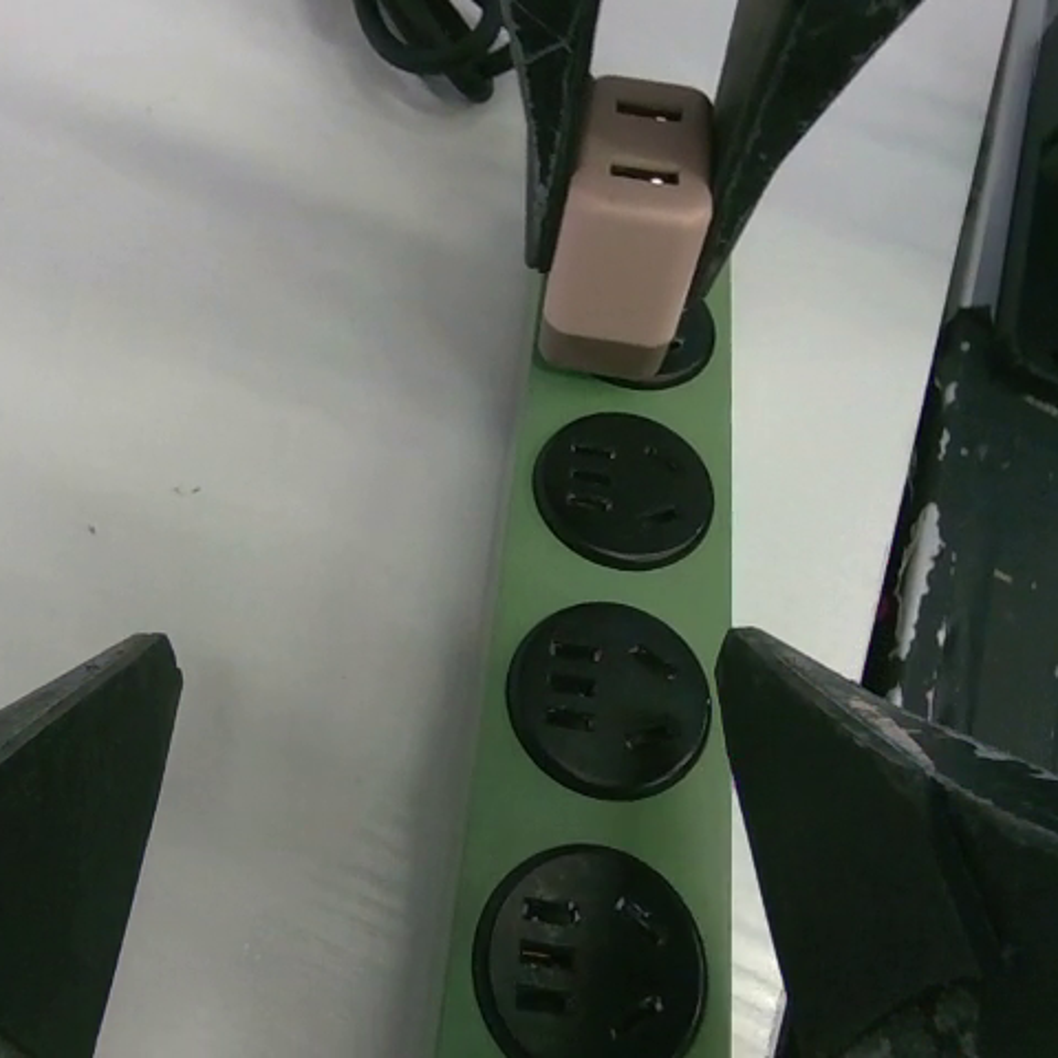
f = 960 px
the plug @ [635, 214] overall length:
2 in
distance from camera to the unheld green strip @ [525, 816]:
6 in
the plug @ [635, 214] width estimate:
1 in
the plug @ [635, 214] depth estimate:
7 in
